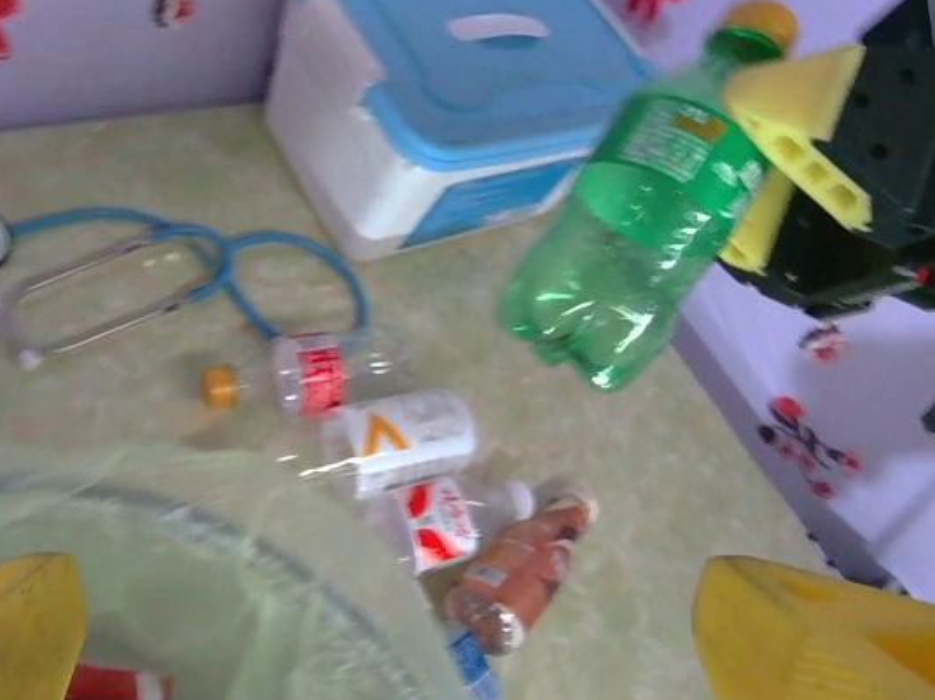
Q1. Which is nearer the left edge of the frame, the green bottle at (656, 201) or the brown bottle at (505, 589)?
A1. The brown bottle.

Q2. Looking at this photo directly, which side of the picture is the green bottle at (656, 201) on, right or left?
A2. Right.

Q3. If the photo were a map with north at the top, would the green bottle at (656, 201) be south of the brown bottle at (505, 589)?
A3. No.

Q4. If this image loads line by line from the bottom up, which of the brown bottle at (505, 589) or the green bottle at (656, 201) appears on screen first?
A4. The brown bottle.

Q5. Is the sign of range_to(the green bottle at (656, 201)) minus range_to(the blue label at (493, 693)) positive or negative?
A5. Negative.

